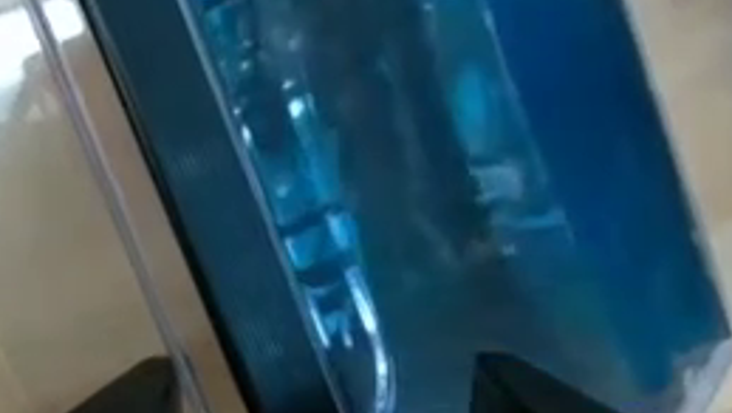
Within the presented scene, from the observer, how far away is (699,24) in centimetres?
23.8

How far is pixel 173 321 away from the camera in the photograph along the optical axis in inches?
7.60

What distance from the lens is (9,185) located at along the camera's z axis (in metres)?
0.181

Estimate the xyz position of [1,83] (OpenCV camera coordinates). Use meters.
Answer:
(-0.075, -0.025, 0.180)

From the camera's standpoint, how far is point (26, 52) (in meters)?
0.182

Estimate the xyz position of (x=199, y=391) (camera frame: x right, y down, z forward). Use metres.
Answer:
(-0.037, 0.040, 0.195)

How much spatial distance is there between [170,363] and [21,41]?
10.6 centimetres

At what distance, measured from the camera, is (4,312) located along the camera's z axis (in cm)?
18.0

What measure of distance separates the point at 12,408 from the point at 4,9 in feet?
0.270

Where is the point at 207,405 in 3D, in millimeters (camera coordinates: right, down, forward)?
(-35, 43, 195)

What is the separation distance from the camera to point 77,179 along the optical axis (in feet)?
0.609

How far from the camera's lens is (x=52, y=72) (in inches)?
7.24

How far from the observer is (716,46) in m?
0.240

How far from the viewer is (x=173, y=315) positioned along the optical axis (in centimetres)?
19.3
